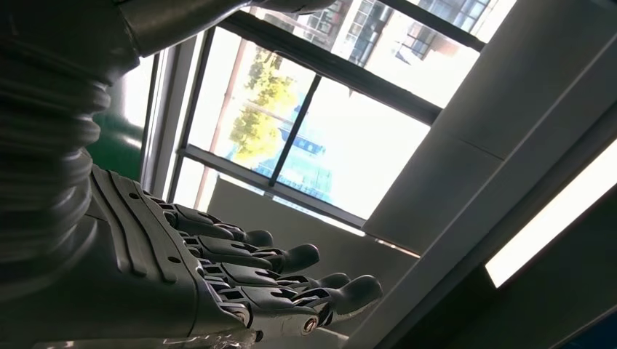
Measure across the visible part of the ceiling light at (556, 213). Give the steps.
Actual size ≈ 13.5 cm
Opposite edges: (547, 204), (567, 225)
Size in pixels = √((567 − 547)² + (225 − 204)²) = 29 px
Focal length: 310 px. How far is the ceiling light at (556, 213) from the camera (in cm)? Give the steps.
Depth = focal length × actual size / size in pixels = 310 × 13.5 / 29 = 144.3 cm
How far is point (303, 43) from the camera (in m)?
2.45
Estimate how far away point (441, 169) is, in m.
2.50
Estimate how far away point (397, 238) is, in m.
2.92
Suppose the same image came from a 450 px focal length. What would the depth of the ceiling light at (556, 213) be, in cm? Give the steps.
Depth = focal length × actual size / size in pixels = 450 × 13.5 / 29 = 209.5 cm
